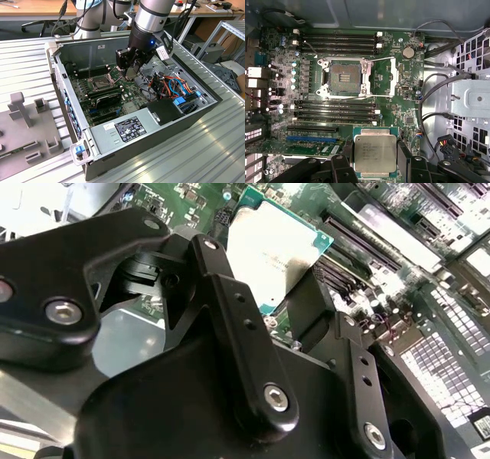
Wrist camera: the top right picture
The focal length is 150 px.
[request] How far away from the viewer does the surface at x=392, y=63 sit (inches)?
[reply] 8.9 inches or so.
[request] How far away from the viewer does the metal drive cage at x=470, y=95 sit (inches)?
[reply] 7.7 inches or so.
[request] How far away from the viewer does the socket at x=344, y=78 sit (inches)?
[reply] 10.9 inches or so.
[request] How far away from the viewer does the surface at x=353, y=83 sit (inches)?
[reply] 10.9 inches or so.
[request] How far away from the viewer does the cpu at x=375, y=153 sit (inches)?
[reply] 5.9 inches or so.
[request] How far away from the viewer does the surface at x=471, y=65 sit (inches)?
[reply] 9.4 inches or so.
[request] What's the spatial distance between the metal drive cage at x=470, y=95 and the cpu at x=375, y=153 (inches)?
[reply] Approximately 5.7 inches.
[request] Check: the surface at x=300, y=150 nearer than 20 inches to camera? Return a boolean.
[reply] True
